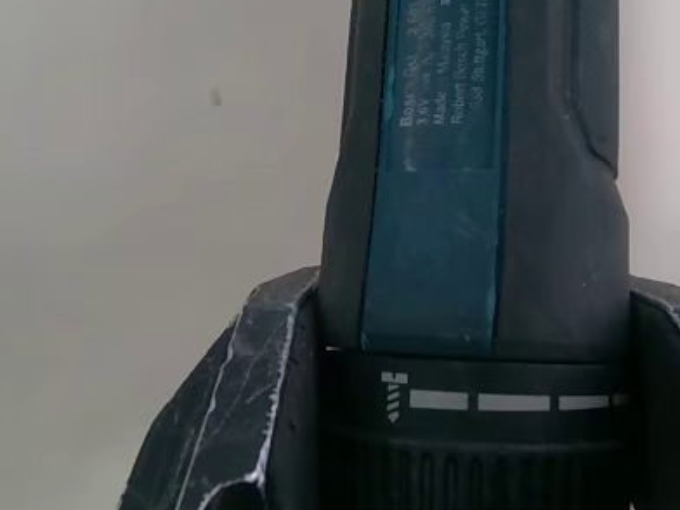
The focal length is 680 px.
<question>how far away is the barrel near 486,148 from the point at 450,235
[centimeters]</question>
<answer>approximately 1.0 cm</answer>
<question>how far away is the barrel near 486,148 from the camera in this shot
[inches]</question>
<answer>approximately 2.8 in</answer>
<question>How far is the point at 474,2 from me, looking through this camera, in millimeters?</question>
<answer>approximately 74 mm</answer>
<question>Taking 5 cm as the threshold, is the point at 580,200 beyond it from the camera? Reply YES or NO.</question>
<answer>YES</answer>
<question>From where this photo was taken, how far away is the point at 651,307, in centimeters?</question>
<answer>approximately 7.5 cm</answer>
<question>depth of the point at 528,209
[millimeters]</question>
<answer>approximately 71 mm</answer>
